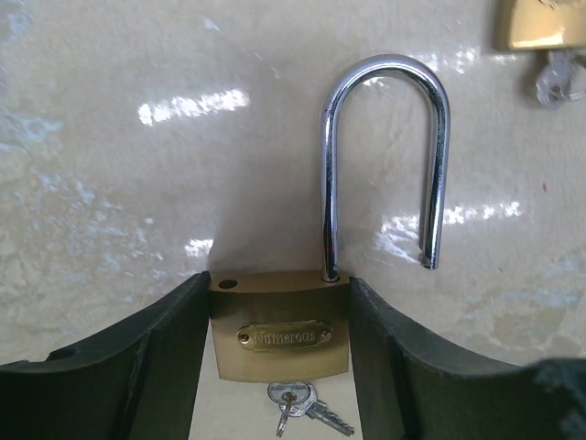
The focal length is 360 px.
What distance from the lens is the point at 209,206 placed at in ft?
0.476

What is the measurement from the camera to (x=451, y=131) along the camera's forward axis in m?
0.130

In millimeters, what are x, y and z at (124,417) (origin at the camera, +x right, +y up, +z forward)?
(-34, -38, 69)

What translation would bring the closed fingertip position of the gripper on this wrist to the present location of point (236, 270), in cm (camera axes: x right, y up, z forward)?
(-1.9, 0.4, 0.6)

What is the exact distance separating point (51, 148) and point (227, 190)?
0.072 m

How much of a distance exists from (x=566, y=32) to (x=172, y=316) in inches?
5.63

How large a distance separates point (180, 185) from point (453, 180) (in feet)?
0.349

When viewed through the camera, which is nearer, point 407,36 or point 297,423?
point 407,36

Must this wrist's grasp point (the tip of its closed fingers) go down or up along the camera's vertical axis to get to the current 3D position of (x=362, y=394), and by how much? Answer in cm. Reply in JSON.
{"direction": "down", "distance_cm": 3.0}

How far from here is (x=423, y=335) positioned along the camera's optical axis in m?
0.085

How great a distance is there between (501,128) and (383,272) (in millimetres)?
70

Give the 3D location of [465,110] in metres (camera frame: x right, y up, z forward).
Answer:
(0.060, 0.040, 0.127)

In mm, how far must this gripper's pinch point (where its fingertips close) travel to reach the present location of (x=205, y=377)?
70

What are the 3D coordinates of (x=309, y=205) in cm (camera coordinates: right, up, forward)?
(0.4, 0.7, 14.2)

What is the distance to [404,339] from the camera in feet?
0.269

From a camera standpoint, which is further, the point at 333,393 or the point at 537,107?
the point at 333,393

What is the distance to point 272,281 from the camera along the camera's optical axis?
14.4 centimetres

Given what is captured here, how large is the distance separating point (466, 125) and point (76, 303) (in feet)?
0.602

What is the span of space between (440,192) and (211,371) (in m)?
0.134

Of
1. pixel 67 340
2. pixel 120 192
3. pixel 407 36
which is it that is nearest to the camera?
pixel 407 36

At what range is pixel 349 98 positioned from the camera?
128mm

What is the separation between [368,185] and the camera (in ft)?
0.453

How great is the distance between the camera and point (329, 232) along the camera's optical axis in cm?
13.9

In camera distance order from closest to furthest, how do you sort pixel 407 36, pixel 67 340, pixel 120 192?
pixel 407 36 → pixel 120 192 → pixel 67 340

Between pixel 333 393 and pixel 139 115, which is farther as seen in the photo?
pixel 333 393

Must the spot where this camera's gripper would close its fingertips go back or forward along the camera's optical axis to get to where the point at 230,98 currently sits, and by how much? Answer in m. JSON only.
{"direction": "back", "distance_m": 0.018}

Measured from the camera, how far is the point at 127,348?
0.074 m
